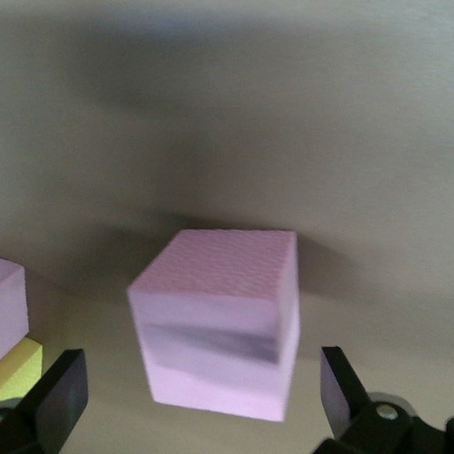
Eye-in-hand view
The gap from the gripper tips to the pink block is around 2 centimetres.
